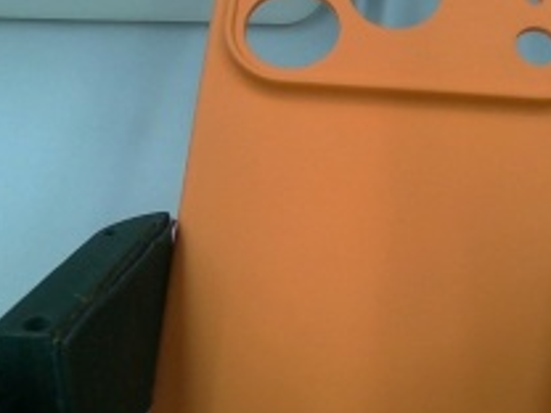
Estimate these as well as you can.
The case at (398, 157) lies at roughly 8.9 cm from the camera.
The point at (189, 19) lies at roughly 26.7 cm from the camera.
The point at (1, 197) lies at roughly 24.1 cm from the camera.
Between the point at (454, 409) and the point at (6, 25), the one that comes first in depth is the point at (454, 409).
